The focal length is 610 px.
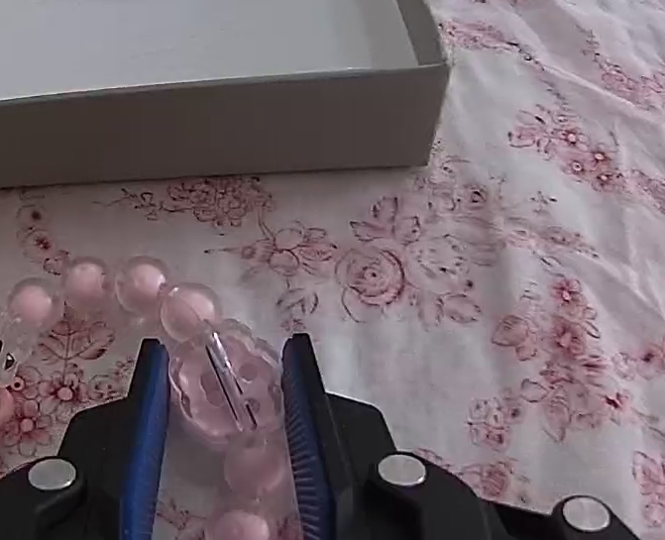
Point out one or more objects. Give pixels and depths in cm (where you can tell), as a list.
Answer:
- grey tray (31,135): 13.3 cm
- pink bead bracelet (219,393)

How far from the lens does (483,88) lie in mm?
184

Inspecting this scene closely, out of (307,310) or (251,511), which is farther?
(307,310)

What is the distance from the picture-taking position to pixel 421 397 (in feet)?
0.428

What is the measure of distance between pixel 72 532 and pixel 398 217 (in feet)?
0.362

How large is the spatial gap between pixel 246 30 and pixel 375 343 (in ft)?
0.382

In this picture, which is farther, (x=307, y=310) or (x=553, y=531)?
(x=307, y=310)

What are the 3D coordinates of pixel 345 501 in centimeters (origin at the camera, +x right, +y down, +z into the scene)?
(0.3, 3.1, 7.9)

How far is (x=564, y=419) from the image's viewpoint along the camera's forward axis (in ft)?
0.422

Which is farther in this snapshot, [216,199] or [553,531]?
[216,199]

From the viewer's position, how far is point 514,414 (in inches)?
5.09

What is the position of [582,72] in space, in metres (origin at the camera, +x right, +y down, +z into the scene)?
(0.089, -0.065, 0.192)

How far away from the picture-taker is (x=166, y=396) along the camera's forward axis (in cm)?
10.4

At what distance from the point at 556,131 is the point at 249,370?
117 millimetres

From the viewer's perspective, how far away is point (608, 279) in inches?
5.85

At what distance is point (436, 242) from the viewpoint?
5.99 inches

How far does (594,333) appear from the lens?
0.460 feet

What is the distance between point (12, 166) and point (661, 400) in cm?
17.4
